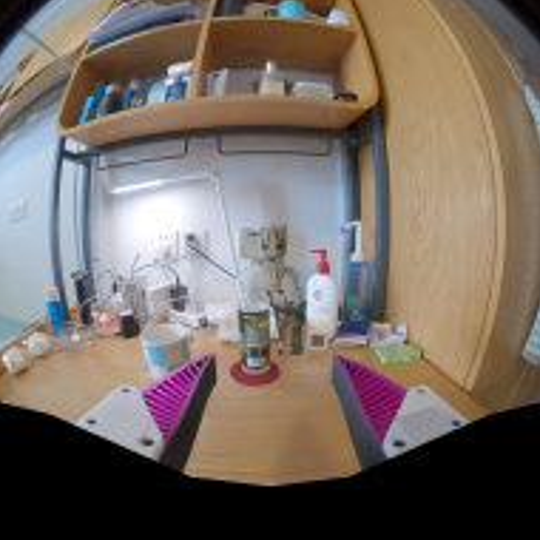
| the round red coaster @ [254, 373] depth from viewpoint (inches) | 16 |
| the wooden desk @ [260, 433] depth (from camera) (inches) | 11 |
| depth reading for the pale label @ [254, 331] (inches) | 15 |
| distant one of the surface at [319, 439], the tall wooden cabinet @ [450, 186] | tall wooden cabinet @ [450, 186] |
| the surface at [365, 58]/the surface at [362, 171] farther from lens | surface at [362, 171] |
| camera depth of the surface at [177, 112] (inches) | 17 |
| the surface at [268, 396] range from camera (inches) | 14 |
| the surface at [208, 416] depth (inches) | 12 |
